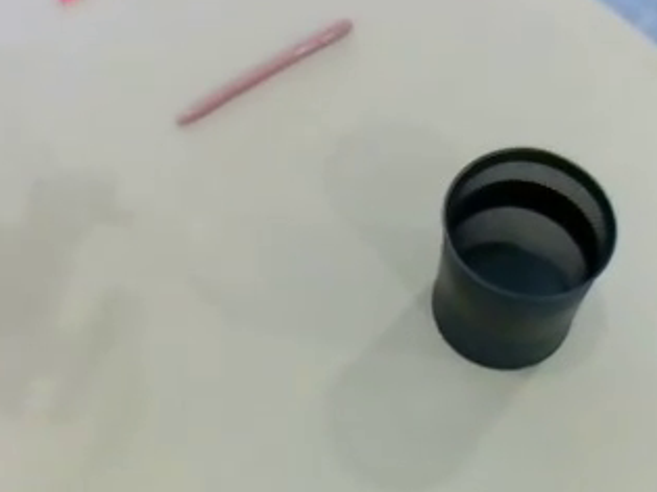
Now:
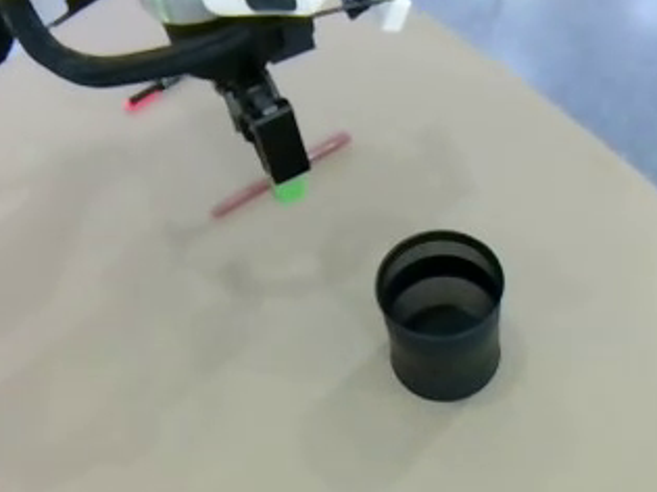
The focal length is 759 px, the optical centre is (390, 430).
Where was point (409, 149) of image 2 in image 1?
[432, 44]
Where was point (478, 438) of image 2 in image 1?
[553, 417]
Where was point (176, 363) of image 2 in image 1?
[143, 321]
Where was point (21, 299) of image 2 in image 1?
out of view
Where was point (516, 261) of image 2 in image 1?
hidden
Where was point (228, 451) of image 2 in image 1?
[223, 440]
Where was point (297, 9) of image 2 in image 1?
out of view
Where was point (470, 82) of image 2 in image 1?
out of view
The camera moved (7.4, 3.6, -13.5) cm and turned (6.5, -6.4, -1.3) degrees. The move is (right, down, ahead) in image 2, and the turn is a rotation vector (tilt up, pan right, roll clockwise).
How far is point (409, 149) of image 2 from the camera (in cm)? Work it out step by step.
In image 1: (432, 44)
Lens distortion: too large to triangulate
Depth ≈ 64.4 cm
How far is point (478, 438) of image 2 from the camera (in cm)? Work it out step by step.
In image 1: (553, 417)
Lens distortion: small
With the camera's turn undone = (553, 417) rotated by (-6.5, 6.4, 1.3) degrees = (645, 509)
Parallax in x = 645 − 478 = 167 px
Pixels from centre = 645 − 390 = 255 px
Depth = (focal length × move right − pixels from centre × move ahead) / parallax = (759 × 7.4 − 255 × (-13.5)) / 167 = (5616.6 − (-3442.5)) / 167 = 9059.1 / 167 = 54.2 cm
